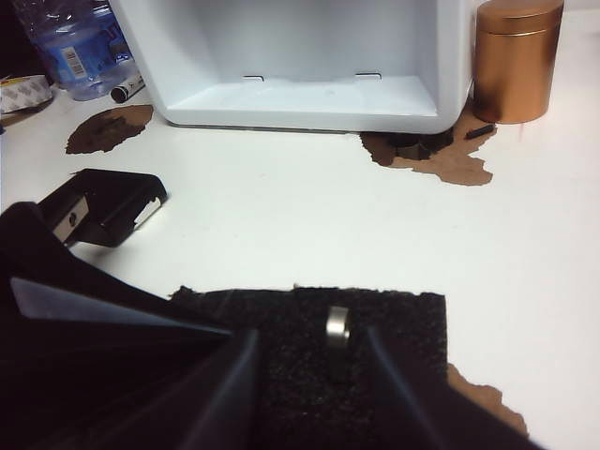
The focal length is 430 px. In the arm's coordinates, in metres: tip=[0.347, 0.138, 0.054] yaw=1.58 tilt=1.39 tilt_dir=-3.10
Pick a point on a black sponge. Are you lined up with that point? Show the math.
Black sponge: pixel (309, 366)
Spot straight below the gripper: (288, 438)
Error right in the picture: about 0.005 m
Error up in the picture: about 0.020 m
Picture right, in the arm's axes = (cos(yaw), sin(yaw)) = (cos(1.58), sin(1.58)) = (-0.009, 1.000)
Picture up, in the arm's axes = (-sin(yaw), cos(yaw)) = (-1.000, -0.009)
Move = error right * picture right + error up * picture up = 0.005 * (-0.009, 1.000) + 0.020 * (-1.000, -0.009) = (-0.020, 0.005) m
Target = tip + move = (0.347, 0.138) + (-0.020, 0.005) = (0.327, 0.143) m
Distance to move = sqrt((-0.020)^2 + 0.005^2) = 0.021 m
Lined up (within 0.02 m)? 0.021 >= 0.02, so no
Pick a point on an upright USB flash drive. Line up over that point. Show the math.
Upright USB flash drive: pixel (337, 326)
Spot straight below the gripper: (288, 438)
Error right in the picture: about 0.016 m
Error up in the picture: about 0.022 m
Picture right, in the arm's axes = (cos(yaw), sin(yaw)) = (cos(1.58), sin(1.58)) = (-0.009, 1.000)
Picture up, in the arm's axes = (-sin(yaw), cos(yaw)) = (-1.000, -0.009)
Move = error right * picture right + error up * picture up = 0.016 * (-0.009, 1.000) + 0.022 * (-1.000, -0.009) = (-0.022, 0.016) m
Target = tip + move = (0.347, 0.138) + (-0.022, 0.016) = (0.325, 0.154) m
Distance to move = sqrt((-0.022)^2 + 0.016^2) = 0.027 m
Lined up before the move (within 0.02 m)? 0.027 >= 0.02, so no
